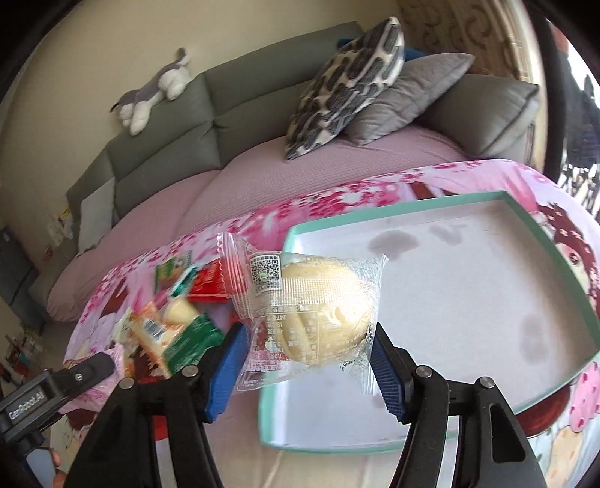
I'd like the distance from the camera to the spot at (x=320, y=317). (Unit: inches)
3.9

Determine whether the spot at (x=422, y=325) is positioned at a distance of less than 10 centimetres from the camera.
No.

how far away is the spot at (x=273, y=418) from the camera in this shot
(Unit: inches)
5.5

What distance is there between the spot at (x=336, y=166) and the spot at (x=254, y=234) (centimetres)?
22.2

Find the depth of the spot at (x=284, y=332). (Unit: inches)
3.9

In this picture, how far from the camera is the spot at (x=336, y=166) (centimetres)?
42.8

